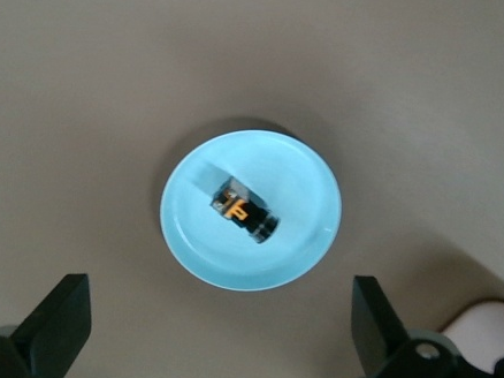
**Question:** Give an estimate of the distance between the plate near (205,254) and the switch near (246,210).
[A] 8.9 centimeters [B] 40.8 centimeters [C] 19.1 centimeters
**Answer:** A

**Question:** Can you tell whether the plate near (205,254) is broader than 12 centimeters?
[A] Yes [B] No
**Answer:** A

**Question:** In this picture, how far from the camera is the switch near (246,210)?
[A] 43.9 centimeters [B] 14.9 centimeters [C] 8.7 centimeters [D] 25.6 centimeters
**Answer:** A

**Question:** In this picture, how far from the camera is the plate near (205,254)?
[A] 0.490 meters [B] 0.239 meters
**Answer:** A

